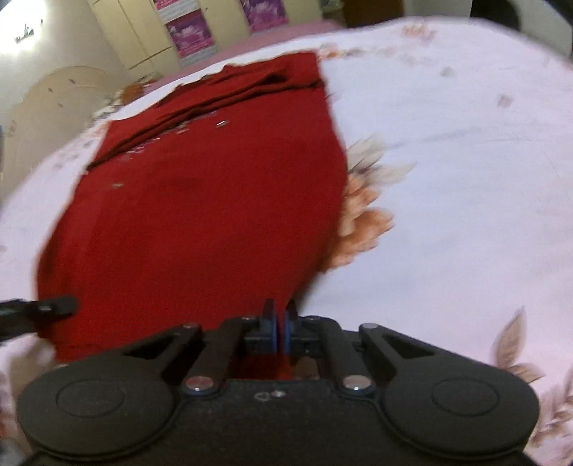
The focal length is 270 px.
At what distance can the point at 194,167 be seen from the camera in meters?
0.269

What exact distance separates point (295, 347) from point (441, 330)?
0.087m

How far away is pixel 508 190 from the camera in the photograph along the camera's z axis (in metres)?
0.136

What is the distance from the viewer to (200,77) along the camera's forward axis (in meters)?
0.504

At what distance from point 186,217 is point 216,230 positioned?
0.144 feet

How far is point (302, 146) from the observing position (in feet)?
0.787

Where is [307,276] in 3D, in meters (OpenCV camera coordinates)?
(0.015, 0.019, 0.157)

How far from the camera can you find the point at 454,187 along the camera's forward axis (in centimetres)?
16.2

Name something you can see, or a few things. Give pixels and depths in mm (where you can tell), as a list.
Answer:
- cream headboard (47, 107)
- sweater (200, 200): 237 mm

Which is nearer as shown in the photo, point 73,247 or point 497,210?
point 497,210

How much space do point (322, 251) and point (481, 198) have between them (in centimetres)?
12.2

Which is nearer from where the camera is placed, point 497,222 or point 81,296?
point 497,222

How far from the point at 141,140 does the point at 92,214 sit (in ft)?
0.511

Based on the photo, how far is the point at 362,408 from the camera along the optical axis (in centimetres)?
5.0

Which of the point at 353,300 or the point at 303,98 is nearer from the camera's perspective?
the point at 353,300

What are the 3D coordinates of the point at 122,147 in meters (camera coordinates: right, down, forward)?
(-0.274, -0.167, 0.377)

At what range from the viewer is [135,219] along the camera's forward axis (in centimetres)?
24.9

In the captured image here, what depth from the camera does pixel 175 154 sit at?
0.984 feet
